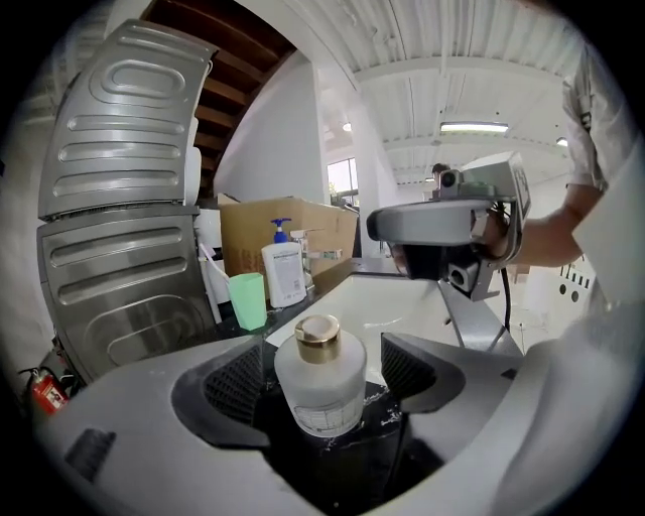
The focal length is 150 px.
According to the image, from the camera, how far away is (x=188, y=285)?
1.337 ft

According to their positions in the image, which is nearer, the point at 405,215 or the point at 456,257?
the point at 405,215

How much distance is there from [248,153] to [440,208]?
71.65 inches

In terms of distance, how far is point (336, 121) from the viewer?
86.05 inches

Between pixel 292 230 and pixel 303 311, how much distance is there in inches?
10.36

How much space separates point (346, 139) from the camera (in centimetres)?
284.7

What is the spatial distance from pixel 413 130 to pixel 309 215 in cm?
345.6

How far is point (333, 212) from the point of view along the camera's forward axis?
622 mm

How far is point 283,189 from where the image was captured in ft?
3.887

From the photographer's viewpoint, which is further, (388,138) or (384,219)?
(388,138)

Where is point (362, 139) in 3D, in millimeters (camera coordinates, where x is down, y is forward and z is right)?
(-1445, 1553, 480)

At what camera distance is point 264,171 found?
1246 millimetres

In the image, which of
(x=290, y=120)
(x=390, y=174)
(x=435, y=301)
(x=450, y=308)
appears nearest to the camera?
(x=450, y=308)

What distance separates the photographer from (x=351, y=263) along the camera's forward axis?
30.07 inches

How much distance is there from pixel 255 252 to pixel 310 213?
262 mm

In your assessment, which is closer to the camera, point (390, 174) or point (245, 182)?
point (245, 182)

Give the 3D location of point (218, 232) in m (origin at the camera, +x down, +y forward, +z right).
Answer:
(-0.199, 1.054, -0.828)

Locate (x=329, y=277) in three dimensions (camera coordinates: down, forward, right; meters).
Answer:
(0.076, 0.566, 0.023)

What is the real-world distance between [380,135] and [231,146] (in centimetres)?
275.9

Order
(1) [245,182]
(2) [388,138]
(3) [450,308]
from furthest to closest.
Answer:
(2) [388,138] > (1) [245,182] > (3) [450,308]

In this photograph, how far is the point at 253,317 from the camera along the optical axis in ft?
0.847

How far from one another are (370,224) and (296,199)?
0.411 meters

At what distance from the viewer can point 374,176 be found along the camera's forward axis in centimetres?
158.3
